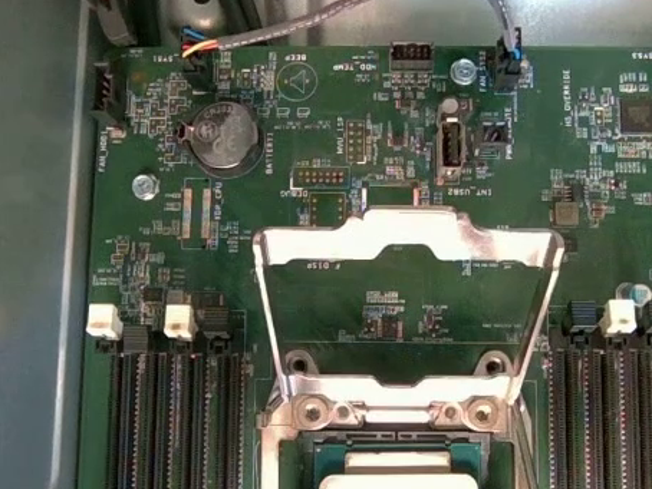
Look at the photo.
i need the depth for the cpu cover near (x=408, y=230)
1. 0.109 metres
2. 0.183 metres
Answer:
1
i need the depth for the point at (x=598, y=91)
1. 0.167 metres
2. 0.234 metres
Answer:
1
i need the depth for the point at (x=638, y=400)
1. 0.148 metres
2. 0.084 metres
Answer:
1
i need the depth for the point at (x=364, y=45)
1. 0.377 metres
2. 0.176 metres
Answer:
2
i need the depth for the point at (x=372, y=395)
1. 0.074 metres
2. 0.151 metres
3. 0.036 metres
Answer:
2
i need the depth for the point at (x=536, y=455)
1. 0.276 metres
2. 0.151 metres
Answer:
2
